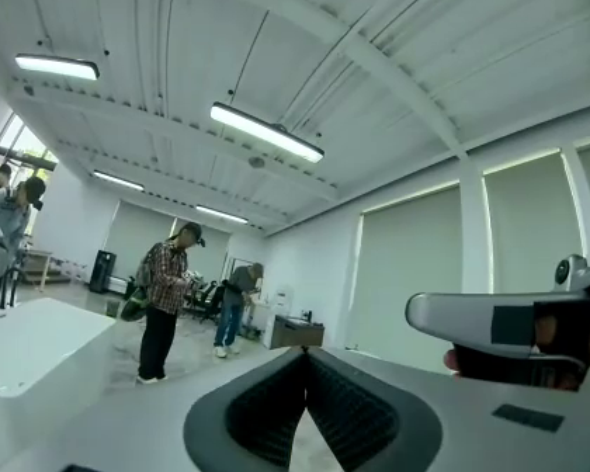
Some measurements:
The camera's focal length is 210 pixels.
With the spot at pixel <326, 290> set to zero depth, the spot at pixel <263, 188> sits at 0.7 m.
With the spot at pixel <360, 106> set to zero depth, the spot at pixel <318, 183> sits at 1.5 m.
With the spot at pixel <264, 113> set to zero depth, the spot at pixel <330, 298> sits at 1.0 m.
